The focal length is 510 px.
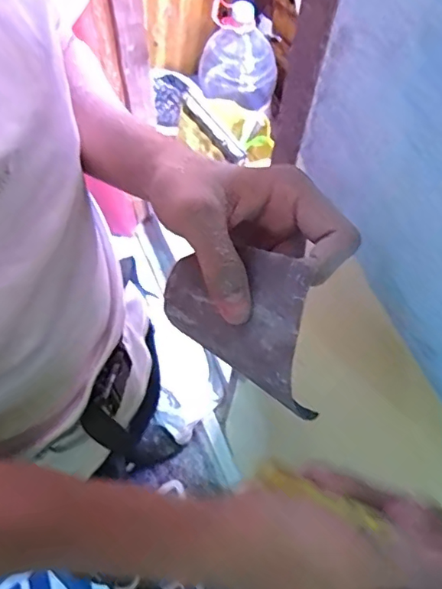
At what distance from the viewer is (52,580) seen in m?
1.332

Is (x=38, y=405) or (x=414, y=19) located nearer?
(x=414, y=19)

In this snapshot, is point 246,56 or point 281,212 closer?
point 281,212

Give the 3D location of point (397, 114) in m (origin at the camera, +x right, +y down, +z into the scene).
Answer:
(0.084, -0.086, 0.244)

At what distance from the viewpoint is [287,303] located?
25.0cm

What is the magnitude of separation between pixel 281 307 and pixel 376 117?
109mm

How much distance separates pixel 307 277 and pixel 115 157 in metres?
0.181

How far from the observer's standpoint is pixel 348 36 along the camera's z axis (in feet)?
0.866

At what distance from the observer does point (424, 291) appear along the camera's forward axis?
0.269m

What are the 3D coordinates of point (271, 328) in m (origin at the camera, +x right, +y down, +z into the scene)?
(0.026, 0.017, 0.254)

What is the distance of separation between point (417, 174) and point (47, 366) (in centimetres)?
27.9

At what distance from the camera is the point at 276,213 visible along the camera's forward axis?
0.898 feet

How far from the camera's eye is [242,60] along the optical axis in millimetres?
1638

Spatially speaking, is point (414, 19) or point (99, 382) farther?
point (99, 382)

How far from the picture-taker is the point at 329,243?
0.838 ft

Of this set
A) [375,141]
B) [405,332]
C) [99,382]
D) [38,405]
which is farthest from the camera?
[99,382]

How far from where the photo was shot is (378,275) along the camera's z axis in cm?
31.0

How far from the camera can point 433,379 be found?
28.8 centimetres

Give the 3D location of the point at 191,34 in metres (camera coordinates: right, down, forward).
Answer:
(-0.105, -0.950, 1.939)

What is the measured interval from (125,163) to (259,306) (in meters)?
0.152

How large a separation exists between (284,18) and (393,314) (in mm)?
1926

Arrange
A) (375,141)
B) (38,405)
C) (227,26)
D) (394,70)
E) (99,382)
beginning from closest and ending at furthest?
1. (394,70)
2. (375,141)
3. (38,405)
4. (99,382)
5. (227,26)

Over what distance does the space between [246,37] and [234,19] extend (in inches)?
2.51
